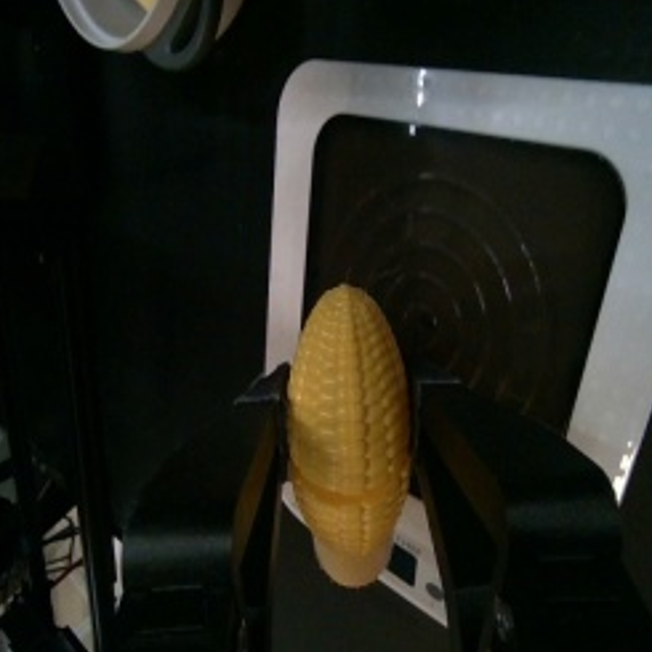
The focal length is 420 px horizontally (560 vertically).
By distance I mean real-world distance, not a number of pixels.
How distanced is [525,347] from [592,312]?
22 mm

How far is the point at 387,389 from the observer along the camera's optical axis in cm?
11.5

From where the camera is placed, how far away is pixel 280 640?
10.17 inches

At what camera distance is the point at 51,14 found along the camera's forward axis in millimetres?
272

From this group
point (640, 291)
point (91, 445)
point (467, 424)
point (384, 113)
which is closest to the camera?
point (467, 424)

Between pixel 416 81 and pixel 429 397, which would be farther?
pixel 416 81

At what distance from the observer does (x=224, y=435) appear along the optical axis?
0.313 ft

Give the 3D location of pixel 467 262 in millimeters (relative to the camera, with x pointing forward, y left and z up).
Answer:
(155, -52, 18)

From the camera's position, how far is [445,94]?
0.15 meters

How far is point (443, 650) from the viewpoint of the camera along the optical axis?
0.629 ft

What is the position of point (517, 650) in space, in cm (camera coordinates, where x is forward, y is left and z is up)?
(7.1, -3.3, -4.2)

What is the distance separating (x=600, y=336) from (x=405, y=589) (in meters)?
0.12

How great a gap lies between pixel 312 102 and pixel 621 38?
0.11m

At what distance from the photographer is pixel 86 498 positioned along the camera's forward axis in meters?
0.35

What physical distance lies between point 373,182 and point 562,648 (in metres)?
0.14

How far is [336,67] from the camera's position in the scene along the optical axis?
170 mm

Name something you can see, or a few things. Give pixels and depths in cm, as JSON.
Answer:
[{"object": "white stove", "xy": [581, 203], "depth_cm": 13.2}, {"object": "yellow corn", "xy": [352, 429], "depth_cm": 11.0}]

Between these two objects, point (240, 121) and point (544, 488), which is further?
point (240, 121)
